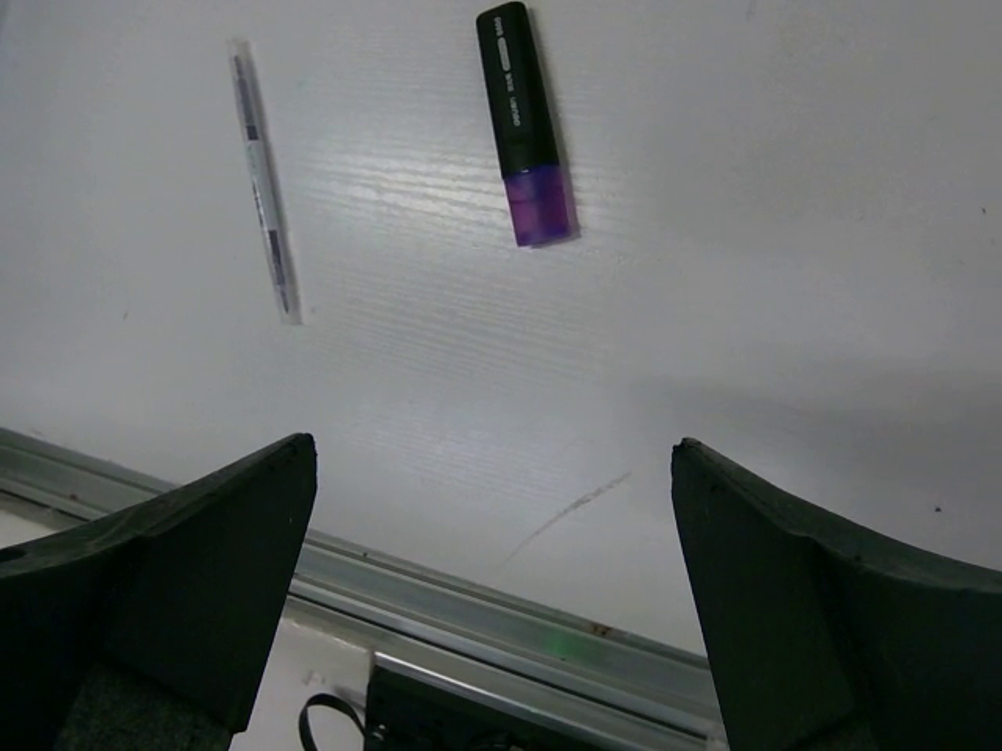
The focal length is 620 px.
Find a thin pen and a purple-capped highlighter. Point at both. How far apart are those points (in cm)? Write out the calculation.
Thin pen: pixel (262, 180), depth: about 33.6 cm
Purple-capped highlighter: pixel (525, 125), depth: about 27.4 cm
Offset in the image plane: about 14.4 cm
Depth offset = 33.6 - 27.4 = 6.2 cm
Distance = sqrt(offset in the image plane^2 + depth offset^2) = sqrt(14.4^2 + 6.2^2) = 15.7 cm
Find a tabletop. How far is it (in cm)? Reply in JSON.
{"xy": [783, 233], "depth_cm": 26.0}
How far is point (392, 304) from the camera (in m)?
0.328
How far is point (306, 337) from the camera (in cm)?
35.1
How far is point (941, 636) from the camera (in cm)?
5.4
